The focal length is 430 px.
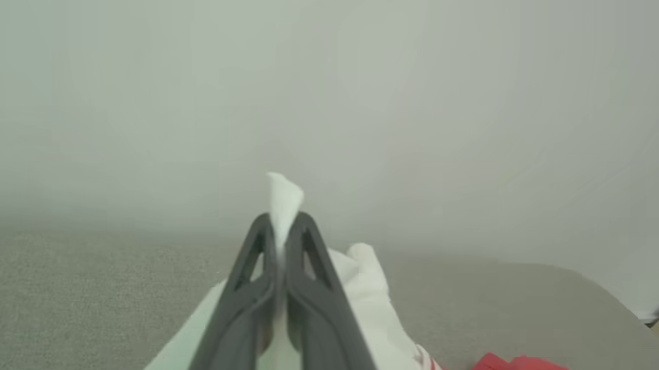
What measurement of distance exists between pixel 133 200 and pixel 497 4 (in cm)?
48.9

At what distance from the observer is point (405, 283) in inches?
19.89

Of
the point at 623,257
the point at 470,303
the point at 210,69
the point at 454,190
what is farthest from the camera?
the point at 623,257

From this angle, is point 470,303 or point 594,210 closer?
point 470,303

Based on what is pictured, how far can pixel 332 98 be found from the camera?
512 millimetres

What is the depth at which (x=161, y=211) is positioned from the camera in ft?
1.64

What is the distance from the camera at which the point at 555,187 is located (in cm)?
74.9

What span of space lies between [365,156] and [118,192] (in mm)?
314

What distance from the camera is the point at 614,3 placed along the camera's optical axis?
59.6 centimetres

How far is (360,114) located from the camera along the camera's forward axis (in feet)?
1.76

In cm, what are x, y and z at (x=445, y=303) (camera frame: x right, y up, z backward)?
(13.4, -13.8, -49.8)

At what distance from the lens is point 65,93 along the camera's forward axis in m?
0.40

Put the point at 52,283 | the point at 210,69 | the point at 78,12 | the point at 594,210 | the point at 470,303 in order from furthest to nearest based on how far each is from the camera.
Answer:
the point at 594,210 > the point at 470,303 > the point at 210,69 > the point at 78,12 > the point at 52,283

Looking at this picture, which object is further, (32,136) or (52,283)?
(32,136)

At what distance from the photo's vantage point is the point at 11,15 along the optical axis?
0.35m

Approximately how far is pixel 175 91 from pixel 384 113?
0.26m

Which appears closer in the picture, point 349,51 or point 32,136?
point 32,136

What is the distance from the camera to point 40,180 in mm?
424

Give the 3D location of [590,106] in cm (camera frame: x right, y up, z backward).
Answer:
(38.7, 11.5, -67.9)

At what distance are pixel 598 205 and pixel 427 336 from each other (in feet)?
1.85

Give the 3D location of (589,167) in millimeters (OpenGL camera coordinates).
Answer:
(431, 27, -754)

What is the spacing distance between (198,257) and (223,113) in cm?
16.9

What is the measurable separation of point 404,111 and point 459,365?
0.31 m
